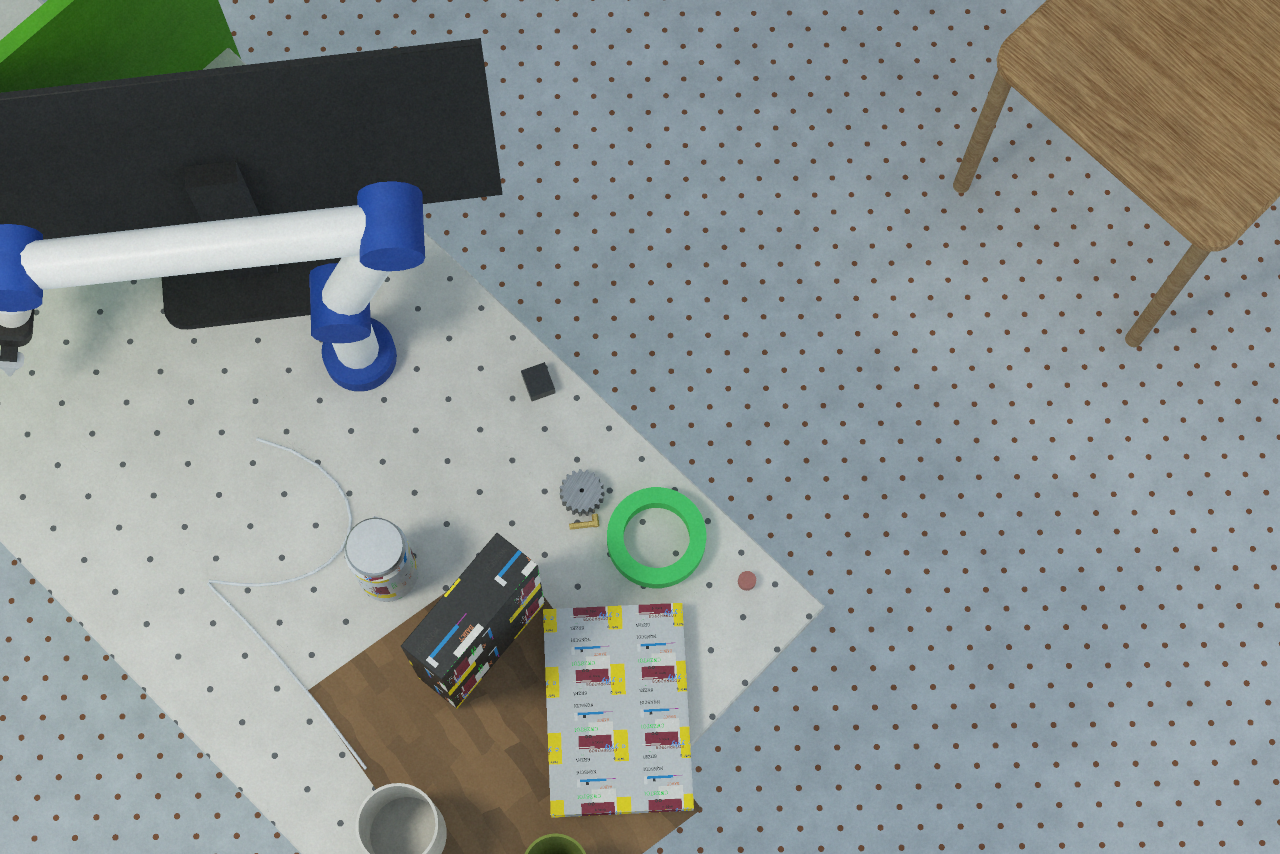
What's the camera's distance to the spot at pixel 756,350?
(a) 332 centimeters
(b) 1183 centimeters
(c) 627 centimeters
=> a
How far off is the spot at pixel 572,801 from whoever took this picture?
(a) 224 centimeters
(b) 415 centimeters
=> a
Which lies at a shorter distance from the camera: the spot at pixel 643,109 or the jar located at 381,559?
(a) the jar located at 381,559
(b) the spot at pixel 643,109
=> a
